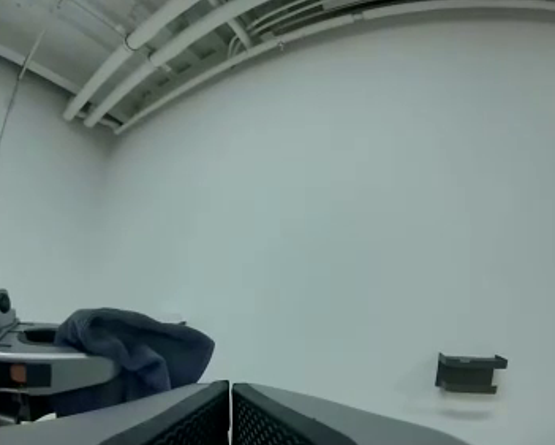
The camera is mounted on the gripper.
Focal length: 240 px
Operator: Work out how far the surface at column 236, row 116 is from the surface at column 256, row 46. Report lengths in meters.
Robot: 0.41 m
Operator: In this picture, how far from the camera is the surface at column 256, row 46 in meters?
Robot: 1.18 m
Operator: In the actual world, the surface at column 181, row 273 is how far from the surface at column 166, row 162 in meters?
Robot: 0.72 m
Operator: Which one is more in the foreground, the surface at column 236, row 116 or the surface at column 181, row 273?
Robot: The surface at column 181, row 273
Operator: What is the distance between the camera and the surface at column 166, row 162 in meters?
Robot: 1.35 m
Operator: Tell which is farther away: the surface at column 98, row 146 or the surface at column 381, row 235.
Robot: The surface at column 98, row 146
Operator: What's the range from the camera to the surface at column 144, row 208 in meters?
Robot: 1.30 m
